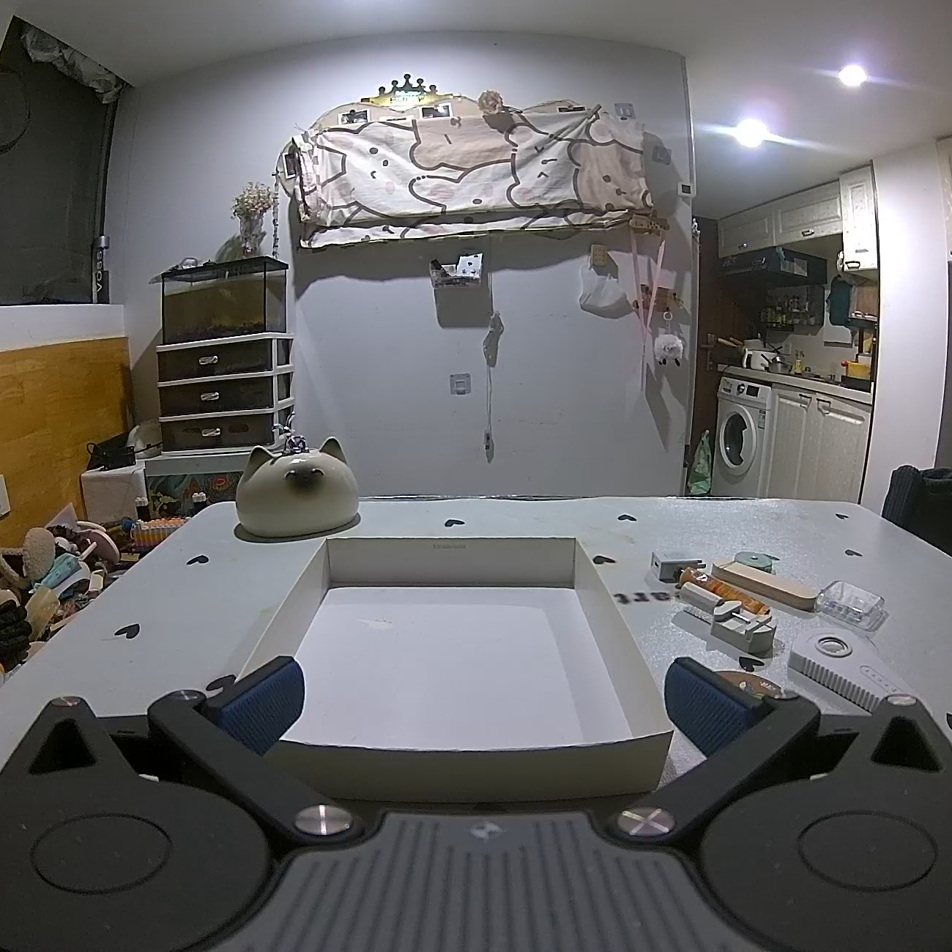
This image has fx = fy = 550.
Operator: Swinging the camera right or left would put the cat-shaped ceramic jar farther from the centre of view. Which is it?
Robot: right
Operator: To hold on to the cat-shaped ceramic jar with a single half-width crop, which side should I cut away, right or left?
Robot: right
